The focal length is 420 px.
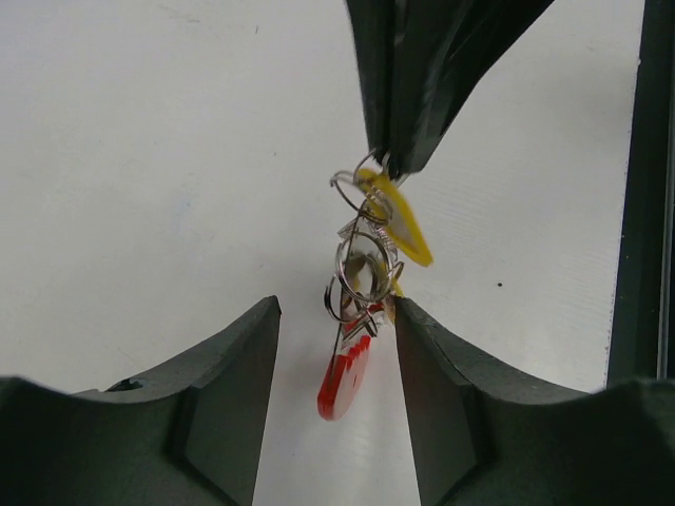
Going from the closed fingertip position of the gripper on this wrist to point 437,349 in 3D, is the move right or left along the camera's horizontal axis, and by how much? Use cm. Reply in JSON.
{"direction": "right", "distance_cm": 2.6}

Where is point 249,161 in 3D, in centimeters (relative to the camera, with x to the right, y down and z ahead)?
(-6.5, -8.1, 32.7)

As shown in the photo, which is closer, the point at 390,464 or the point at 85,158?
the point at 390,464

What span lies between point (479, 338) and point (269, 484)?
0.15 metres

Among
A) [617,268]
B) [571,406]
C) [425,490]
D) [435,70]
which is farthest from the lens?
[617,268]

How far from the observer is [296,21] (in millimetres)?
405

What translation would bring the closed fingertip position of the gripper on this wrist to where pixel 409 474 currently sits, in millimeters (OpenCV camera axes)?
(45, 98, 74)

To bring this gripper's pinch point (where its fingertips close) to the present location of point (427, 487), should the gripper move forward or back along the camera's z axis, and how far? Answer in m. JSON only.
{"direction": "back", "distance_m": 0.053}

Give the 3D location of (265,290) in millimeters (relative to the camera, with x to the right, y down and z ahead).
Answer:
(-44, 18, 276)

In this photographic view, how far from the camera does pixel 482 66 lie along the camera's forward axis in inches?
3.56

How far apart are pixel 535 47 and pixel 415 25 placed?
0.38m

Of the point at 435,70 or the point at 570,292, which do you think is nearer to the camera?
the point at 435,70

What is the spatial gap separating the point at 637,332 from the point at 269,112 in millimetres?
315

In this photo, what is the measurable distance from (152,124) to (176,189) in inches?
3.04

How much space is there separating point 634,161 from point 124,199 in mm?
393

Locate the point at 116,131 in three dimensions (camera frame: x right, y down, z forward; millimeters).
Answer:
(-182, -113, 349)

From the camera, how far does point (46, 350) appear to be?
0.868 ft

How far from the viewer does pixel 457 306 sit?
0.26 metres

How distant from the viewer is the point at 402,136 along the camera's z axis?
9.1 cm

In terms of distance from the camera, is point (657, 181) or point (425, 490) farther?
point (657, 181)

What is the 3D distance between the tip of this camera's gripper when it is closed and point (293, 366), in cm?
11.4

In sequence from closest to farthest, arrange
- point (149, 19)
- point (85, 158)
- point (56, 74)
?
point (85, 158) < point (56, 74) < point (149, 19)

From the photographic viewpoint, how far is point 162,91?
0.37m

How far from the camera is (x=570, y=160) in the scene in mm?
312

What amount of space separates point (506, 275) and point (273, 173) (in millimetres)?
186

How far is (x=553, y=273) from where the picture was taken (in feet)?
0.89

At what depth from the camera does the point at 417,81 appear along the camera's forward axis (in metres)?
0.08
